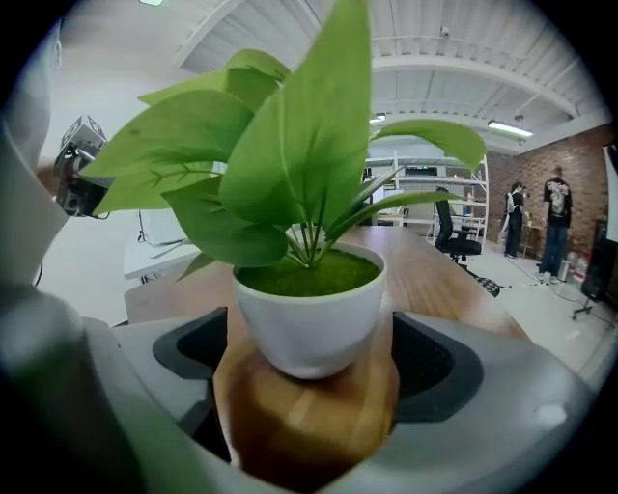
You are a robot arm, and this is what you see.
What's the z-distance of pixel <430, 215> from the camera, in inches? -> Maybe 135 inches.
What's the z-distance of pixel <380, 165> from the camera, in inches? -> Maybe 111 inches.
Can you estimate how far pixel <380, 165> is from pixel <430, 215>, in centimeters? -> approx 217 centimeters
